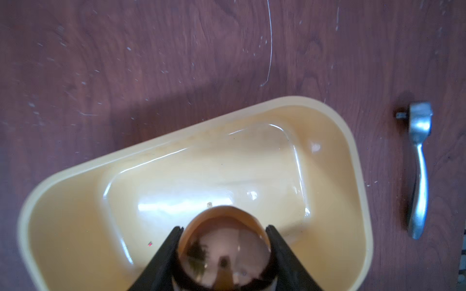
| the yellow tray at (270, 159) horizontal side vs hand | right |
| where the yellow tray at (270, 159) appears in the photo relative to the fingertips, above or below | above |
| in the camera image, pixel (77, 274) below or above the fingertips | below |
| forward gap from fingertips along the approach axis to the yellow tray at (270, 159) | 9 centimeters |
